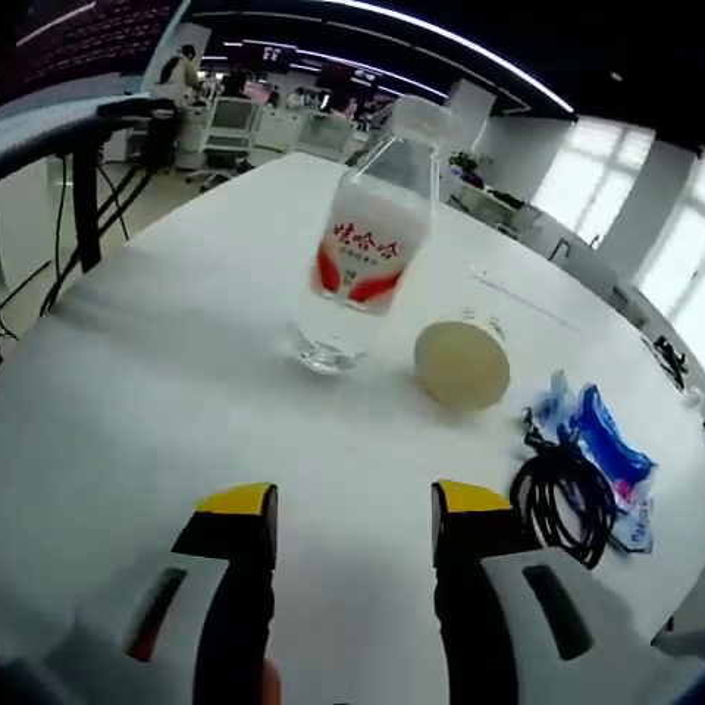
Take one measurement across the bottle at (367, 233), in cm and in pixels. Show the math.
Physical size ≈ 4.8 cm
Edge pixels: (328, 221), (418, 250)
Size in pixels = √((418 - 328)² + (250 - 221)²) = 95 px
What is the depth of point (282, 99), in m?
2.481
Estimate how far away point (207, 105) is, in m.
1.840
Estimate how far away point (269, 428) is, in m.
0.170
